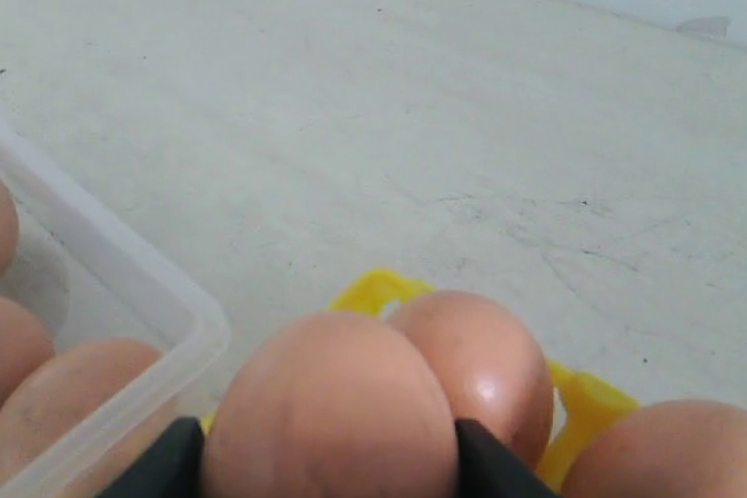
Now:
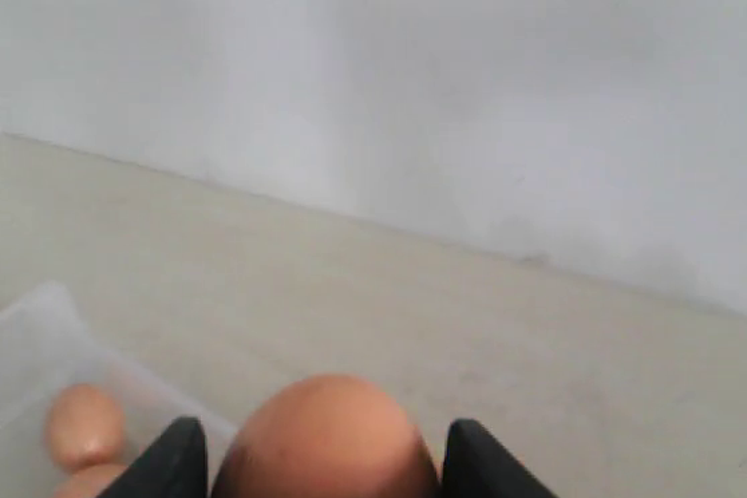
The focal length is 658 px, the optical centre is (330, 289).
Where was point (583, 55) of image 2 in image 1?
out of view
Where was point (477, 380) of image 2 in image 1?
[595, 212]
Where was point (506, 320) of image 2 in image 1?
[652, 118]
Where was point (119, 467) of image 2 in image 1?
out of view
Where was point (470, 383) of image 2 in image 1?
[583, 215]
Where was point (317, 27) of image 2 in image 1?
out of view
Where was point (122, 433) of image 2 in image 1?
[16, 245]
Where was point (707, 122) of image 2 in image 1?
out of view
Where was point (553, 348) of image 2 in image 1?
[733, 169]
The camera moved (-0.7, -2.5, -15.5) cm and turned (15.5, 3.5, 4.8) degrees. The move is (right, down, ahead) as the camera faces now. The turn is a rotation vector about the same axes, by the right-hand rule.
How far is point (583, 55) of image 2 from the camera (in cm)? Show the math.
Match in image 1: out of view, so can't triangulate
Depth by eye ~ 38.6 cm
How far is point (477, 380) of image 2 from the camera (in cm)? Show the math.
Match in image 1: (595, 212)
Lens distortion: small
Corrected for the turn = (595, 212) rotated by (-15.5, -3.5, -4.8) degrees = (550, 371)
Parallax in x = 550 - 477 = 73 px
Pixels from centre = 550 - 330 = 220 px
Depth = (focal length * move right - pixels from centre * move ahead) / parallax = (658 * (-0.7) - 220 * (-15.5)) / 73 = (-460.6 - (-3410)) / 73 = 2949.4 / 73 = 40.4 cm
